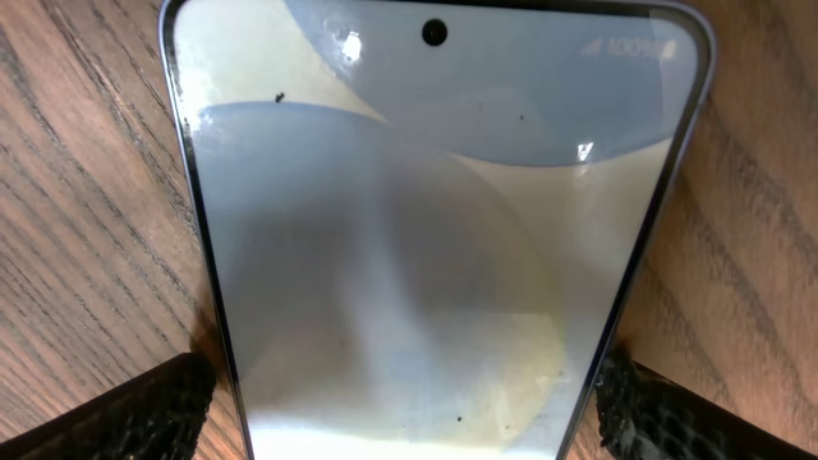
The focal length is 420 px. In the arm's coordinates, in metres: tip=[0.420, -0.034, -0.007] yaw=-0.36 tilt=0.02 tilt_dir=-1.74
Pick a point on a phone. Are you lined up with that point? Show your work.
Phone: pixel (432, 142)
Going straight down, the gripper lands at: (406, 377)
Error right in the image ≈ 0.004 m
Error up in the image ≈ 0.056 m
Image right, in the arm's axes = (cos(yaw), sin(yaw)) = (cos(-0.36), sin(-0.36)) = (0.936, -0.352)
Image up, in the arm's axes = (-sin(yaw), cos(yaw)) = (0.352, 0.936)
Move = error right * image right + error up * image up = 0.004 * (0.936, -0.352) + 0.056 * (0.352, 0.936) = (0.023, 0.051) m
New position = tip + move = (0.420, -0.034) + (0.023, 0.051) = (0.443, 0.017) m
Distance to move = sqrt(0.023^2 + 0.051^2) = 0.056 m
Lined up (within 0.02 m)? 0.056 >= 0.02, so no
